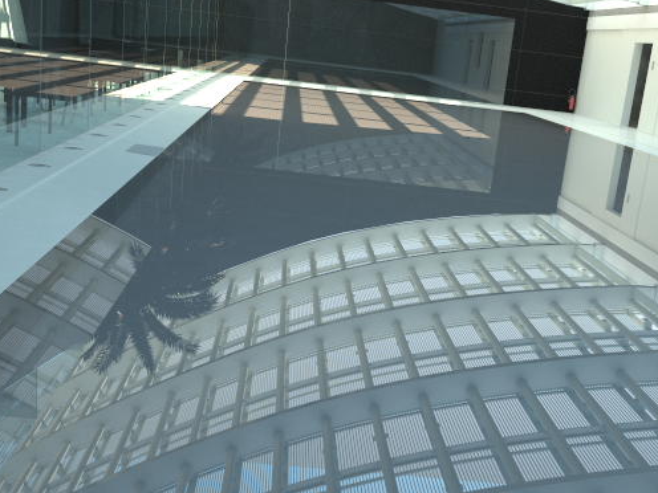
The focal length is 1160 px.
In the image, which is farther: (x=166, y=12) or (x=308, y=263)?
(x=166, y=12)

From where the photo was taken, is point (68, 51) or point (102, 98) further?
point (102, 98)

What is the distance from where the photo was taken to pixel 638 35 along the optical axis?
110ft

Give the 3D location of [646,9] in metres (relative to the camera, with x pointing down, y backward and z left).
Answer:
(-6.32, -33.05, -8.67)

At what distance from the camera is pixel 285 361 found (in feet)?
17.4

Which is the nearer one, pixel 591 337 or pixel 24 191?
pixel 591 337

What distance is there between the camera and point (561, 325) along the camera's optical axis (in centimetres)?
670

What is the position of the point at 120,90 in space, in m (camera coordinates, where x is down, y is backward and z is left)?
(-2.13, -17.20, 2.94)

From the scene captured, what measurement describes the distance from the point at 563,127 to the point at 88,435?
27.3m

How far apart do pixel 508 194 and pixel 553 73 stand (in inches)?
1081

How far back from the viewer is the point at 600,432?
15.4 ft

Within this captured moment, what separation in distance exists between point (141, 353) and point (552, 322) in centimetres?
265

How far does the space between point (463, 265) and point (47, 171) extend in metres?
4.12

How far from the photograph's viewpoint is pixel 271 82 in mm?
36864

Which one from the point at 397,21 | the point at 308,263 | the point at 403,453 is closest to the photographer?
the point at 403,453

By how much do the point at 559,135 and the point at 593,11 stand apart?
1402cm

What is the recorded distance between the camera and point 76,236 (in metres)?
7.83

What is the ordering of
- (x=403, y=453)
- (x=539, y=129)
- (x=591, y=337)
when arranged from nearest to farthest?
(x=403, y=453), (x=591, y=337), (x=539, y=129)

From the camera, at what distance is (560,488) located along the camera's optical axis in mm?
3979

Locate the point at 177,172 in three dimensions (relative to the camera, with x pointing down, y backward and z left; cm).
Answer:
(-69, -1186, 149)

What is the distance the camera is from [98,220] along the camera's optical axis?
8.54 meters

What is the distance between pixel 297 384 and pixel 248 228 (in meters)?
4.09

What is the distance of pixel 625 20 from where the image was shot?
34996 millimetres
